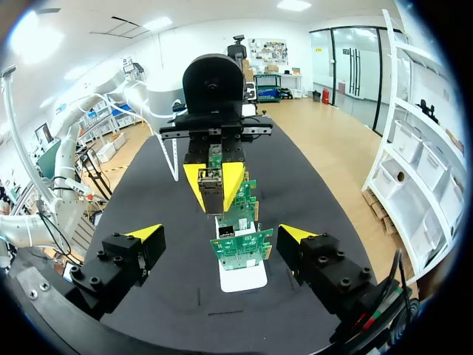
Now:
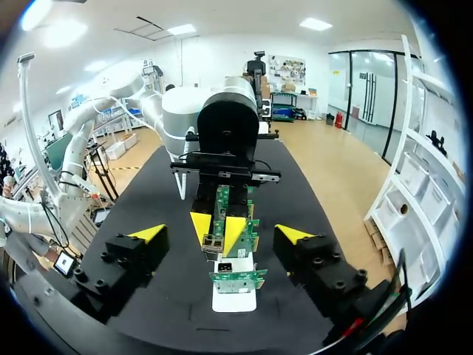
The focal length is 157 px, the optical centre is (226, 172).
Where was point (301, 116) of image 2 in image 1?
[287, 95]
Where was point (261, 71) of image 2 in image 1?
[242, 54]
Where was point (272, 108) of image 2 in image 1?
[257, 90]
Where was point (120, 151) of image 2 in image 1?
[111, 152]
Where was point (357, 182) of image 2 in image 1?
[350, 154]
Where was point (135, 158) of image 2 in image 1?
[126, 157]
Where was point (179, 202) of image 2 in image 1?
[172, 187]
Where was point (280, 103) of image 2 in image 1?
[264, 84]
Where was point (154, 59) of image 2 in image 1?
[133, 56]
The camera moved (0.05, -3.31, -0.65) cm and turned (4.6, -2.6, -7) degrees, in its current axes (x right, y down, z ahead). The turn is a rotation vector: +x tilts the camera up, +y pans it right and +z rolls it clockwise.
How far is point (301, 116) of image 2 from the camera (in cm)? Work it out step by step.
Match in image 1: (287, 95)
Lens distortion: too large to triangulate
Depth ~ 359.6 cm
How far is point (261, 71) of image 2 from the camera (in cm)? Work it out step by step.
Match in image 1: (242, 54)
Lens distortion: too large to triangulate
Depth ~ 195.6 cm
